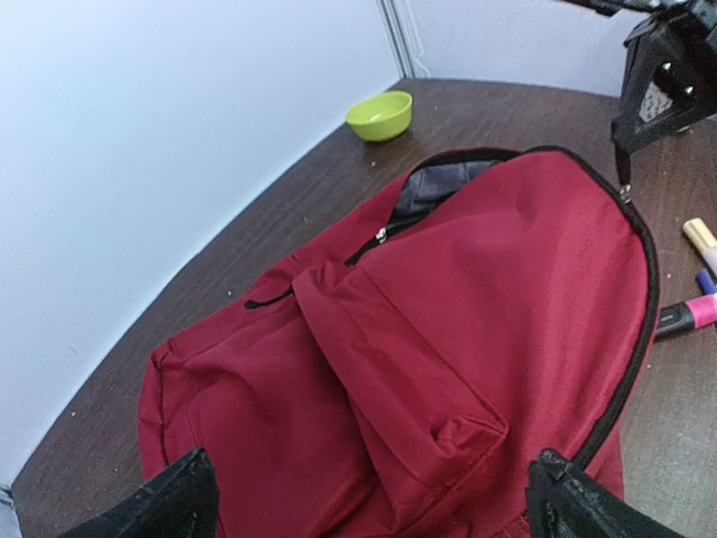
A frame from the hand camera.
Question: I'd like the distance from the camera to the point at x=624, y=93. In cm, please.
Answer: 18.7 cm

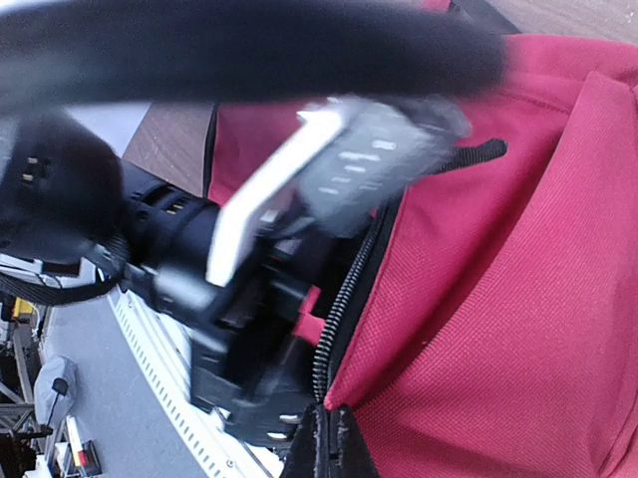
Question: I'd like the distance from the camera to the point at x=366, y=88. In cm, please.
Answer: 6.6 cm

